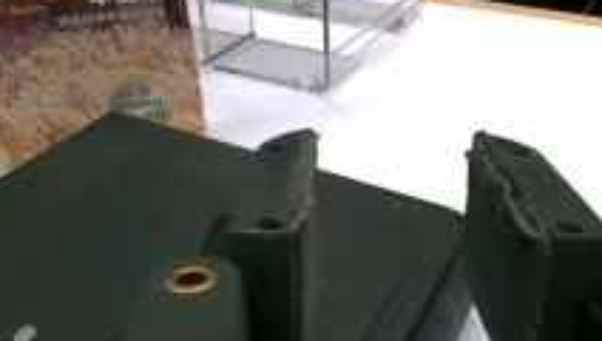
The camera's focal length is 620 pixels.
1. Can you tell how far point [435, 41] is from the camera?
0.392 m
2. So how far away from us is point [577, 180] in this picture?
0.258 m
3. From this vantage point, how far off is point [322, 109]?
0.321 m
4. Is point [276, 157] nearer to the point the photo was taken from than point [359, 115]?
yes
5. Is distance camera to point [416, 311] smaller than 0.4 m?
yes
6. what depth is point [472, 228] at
0.105 m
